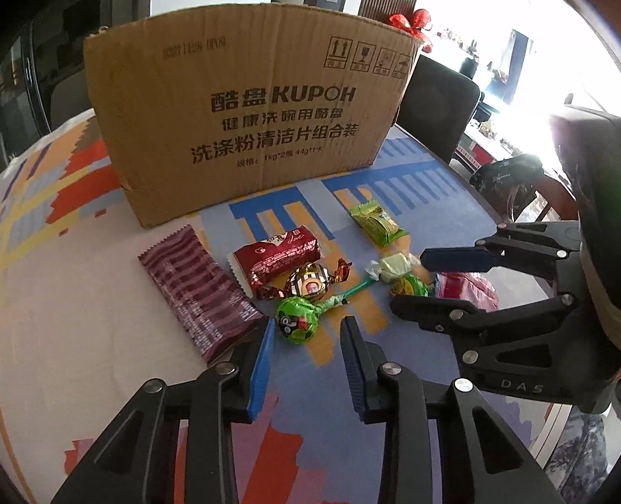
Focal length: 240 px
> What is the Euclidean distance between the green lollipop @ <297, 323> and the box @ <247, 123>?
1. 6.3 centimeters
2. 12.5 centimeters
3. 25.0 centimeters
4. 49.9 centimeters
2
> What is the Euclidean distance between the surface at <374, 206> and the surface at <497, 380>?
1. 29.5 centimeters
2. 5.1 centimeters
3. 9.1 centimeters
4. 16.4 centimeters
4
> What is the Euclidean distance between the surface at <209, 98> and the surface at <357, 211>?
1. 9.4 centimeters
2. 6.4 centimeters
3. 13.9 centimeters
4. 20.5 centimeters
3
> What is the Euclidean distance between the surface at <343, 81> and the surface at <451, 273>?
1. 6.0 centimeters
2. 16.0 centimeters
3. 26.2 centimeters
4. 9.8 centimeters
2
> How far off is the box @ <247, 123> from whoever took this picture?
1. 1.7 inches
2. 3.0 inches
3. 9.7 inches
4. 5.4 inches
4
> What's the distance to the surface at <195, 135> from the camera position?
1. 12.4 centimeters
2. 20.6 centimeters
1
